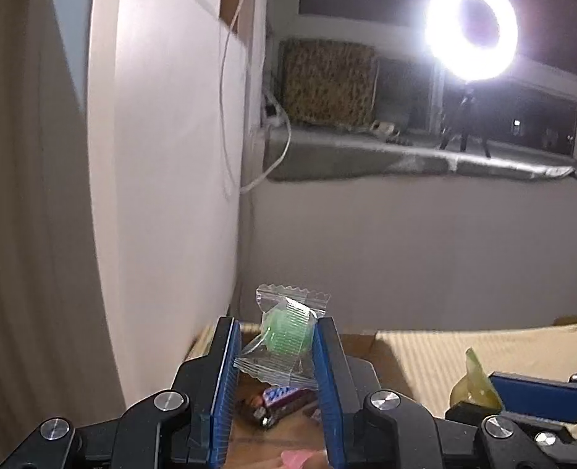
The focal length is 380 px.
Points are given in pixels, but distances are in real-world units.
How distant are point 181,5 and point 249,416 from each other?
14.37 inches

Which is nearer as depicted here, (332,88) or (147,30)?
(147,30)

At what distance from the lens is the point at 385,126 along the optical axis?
1.167m

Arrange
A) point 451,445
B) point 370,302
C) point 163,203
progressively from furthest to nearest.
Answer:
point 370,302
point 163,203
point 451,445

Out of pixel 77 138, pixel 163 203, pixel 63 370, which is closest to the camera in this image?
pixel 77 138

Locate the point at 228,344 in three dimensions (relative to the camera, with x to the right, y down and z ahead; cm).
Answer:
(-1.7, 3.2, 10.5)

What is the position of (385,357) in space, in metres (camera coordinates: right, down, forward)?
(0.090, 0.114, 0.332)

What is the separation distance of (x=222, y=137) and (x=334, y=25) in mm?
1071

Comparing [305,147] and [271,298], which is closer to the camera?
[271,298]

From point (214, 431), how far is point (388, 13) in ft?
5.333

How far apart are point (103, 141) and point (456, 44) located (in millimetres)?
882

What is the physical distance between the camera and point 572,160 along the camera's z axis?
145.9 cm

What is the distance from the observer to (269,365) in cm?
11.9

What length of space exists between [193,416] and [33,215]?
0.155 m

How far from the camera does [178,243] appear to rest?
1.199ft

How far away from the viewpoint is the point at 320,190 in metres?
0.818

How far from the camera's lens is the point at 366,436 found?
7.2cm

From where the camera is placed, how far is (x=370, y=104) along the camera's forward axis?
137.4 cm

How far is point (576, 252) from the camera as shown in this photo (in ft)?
2.841

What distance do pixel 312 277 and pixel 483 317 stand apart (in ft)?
1.638

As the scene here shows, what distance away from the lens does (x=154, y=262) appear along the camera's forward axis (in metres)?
0.293

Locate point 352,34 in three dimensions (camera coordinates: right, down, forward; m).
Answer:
(0.256, -0.784, 1.341)

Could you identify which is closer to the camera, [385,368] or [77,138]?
[77,138]
